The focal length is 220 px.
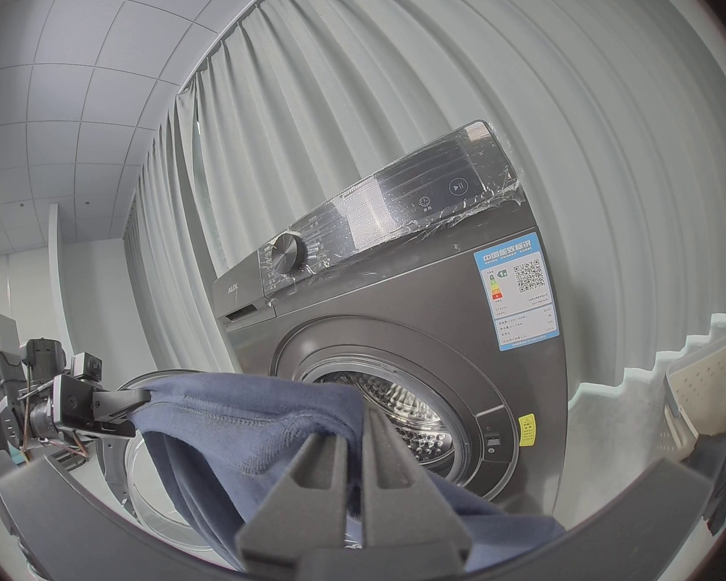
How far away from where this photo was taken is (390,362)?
0.30 metres

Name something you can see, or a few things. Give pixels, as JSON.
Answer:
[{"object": "navy shirt", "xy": [237, 428]}]

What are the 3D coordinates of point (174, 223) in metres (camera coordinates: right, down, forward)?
(-1.347, -0.479, 1.252)

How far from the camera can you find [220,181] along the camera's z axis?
1.12m

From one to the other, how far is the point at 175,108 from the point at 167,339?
227.4 centimetres

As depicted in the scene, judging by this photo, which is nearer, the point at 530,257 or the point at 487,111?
the point at 530,257

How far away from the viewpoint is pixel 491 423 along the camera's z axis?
0.24 m

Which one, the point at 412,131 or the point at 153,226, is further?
the point at 153,226

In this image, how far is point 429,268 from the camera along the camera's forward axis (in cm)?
23.5

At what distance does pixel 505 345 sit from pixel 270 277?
335mm

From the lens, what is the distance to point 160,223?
1.38m

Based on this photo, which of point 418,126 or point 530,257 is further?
point 418,126

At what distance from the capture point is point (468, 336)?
23.3cm

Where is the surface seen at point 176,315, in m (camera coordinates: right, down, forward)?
(-1.632, 0.237, 1.583)

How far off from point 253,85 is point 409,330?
1.55 m

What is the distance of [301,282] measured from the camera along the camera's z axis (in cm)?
31.3

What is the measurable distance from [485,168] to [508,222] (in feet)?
0.19

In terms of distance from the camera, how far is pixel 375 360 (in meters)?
0.30
